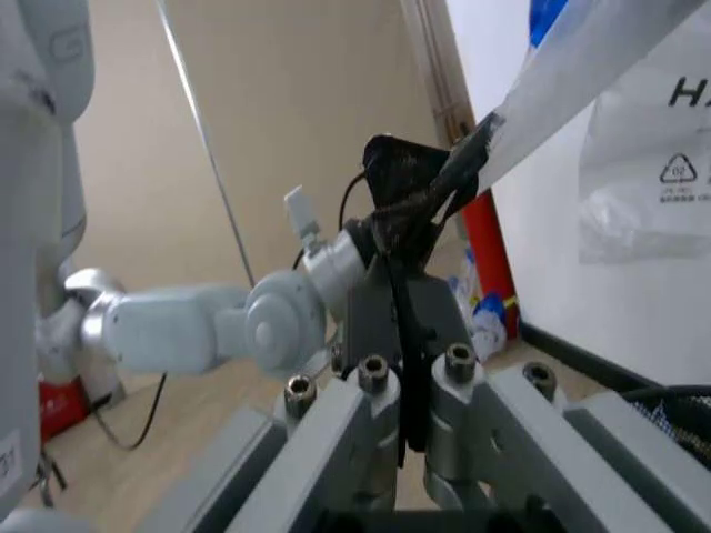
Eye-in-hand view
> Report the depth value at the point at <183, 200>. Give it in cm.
approximately 227.2 centimeters
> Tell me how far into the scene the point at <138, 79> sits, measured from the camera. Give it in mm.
approximately 2138 millimeters
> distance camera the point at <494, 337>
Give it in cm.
approximately 101.4 centimeters
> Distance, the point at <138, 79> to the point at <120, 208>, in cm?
approximately 61.0 centimeters
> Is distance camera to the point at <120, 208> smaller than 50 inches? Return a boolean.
false
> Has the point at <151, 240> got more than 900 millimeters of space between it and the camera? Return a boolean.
true
